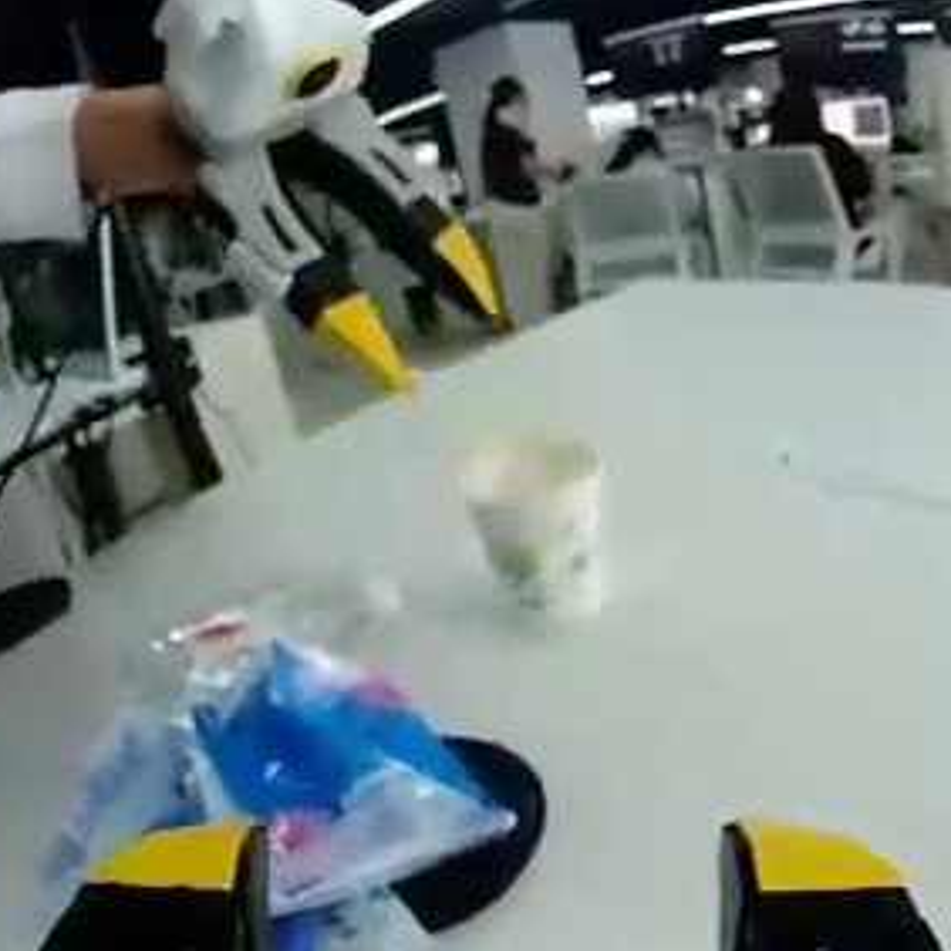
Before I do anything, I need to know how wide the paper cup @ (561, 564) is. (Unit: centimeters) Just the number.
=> 6.2
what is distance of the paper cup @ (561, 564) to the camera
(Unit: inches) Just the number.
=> 13.8
